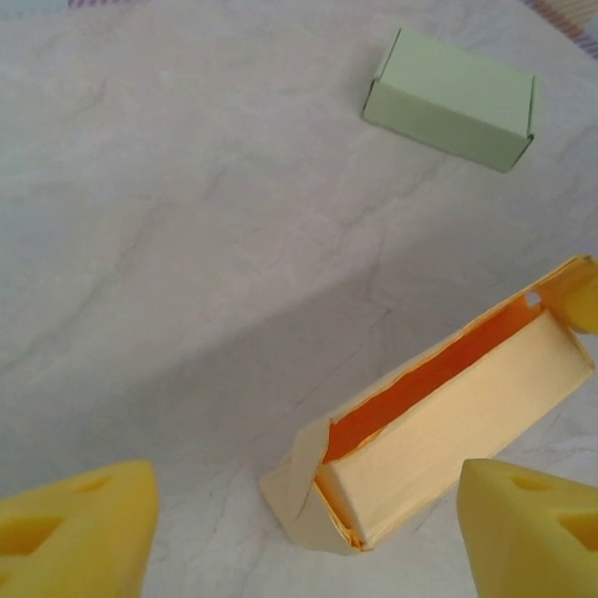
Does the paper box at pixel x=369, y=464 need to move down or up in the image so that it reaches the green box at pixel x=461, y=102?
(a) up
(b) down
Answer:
a
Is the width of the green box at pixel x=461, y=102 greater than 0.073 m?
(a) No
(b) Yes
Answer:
b
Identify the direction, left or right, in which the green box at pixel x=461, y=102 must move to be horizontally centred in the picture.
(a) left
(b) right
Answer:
a
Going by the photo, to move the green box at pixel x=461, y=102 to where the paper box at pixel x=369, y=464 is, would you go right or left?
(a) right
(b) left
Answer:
b
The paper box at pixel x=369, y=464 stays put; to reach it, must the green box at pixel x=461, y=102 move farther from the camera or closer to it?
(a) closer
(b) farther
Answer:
a
